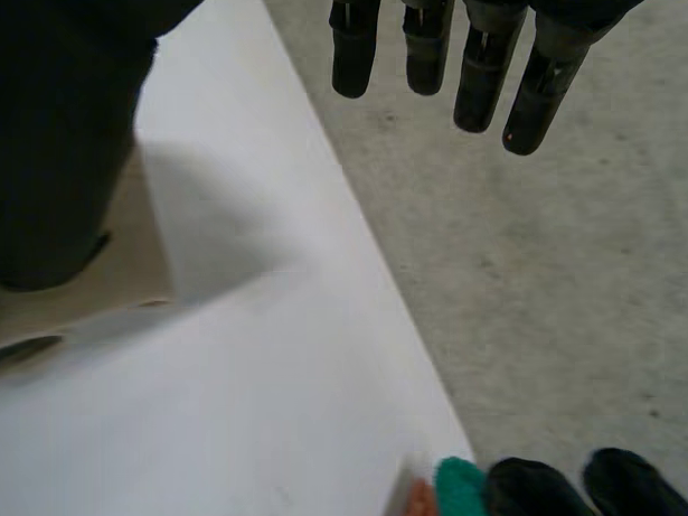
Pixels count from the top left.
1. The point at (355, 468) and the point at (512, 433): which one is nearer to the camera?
The point at (355, 468)
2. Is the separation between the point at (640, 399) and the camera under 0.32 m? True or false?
False
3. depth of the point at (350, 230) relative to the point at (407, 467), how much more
Roughly 0.128 m
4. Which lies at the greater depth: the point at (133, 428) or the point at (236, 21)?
The point at (236, 21)
